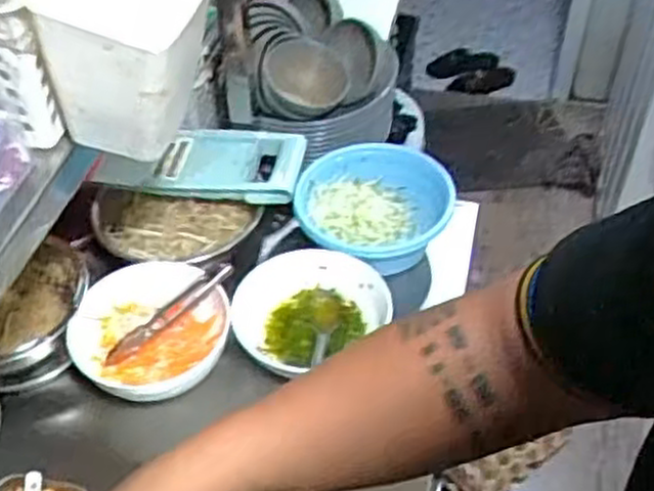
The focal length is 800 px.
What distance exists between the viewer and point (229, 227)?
102.9 centimetres

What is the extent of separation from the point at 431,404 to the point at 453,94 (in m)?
2.245

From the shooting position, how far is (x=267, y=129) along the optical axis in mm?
1054

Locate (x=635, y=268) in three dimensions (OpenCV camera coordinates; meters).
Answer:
(0.305, 0.023, 0.812)

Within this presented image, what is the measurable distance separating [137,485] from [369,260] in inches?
21.13

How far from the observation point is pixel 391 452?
473 mm

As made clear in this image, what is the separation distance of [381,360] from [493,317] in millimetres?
69

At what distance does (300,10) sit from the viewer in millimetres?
1073

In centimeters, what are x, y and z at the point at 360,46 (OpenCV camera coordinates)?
(4.5, -27.0, 110.4)

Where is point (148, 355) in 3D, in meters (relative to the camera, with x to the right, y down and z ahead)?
(-0.201, 0.124, 0.885)

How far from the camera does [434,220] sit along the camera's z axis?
3.385ft

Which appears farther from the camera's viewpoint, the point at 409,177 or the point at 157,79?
the point at 409,177

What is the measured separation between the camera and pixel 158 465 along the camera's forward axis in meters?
0.469

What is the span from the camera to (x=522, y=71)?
266.3 centimetres

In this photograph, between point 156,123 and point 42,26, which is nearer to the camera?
point 42,26

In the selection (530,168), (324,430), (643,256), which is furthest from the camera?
(530,168)

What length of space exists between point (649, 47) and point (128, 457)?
6.353ft

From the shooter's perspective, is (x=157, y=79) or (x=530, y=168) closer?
(x=157, y=79)

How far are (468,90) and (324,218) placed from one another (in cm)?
176.2

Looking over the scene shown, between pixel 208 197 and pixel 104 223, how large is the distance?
138mm

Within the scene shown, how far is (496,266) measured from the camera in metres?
2.209

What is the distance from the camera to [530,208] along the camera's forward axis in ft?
7.423

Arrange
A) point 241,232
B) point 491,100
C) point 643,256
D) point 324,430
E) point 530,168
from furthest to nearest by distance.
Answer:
point 491,100 > point 530,168 > point 241,232 > point 643,256 > point 324,430
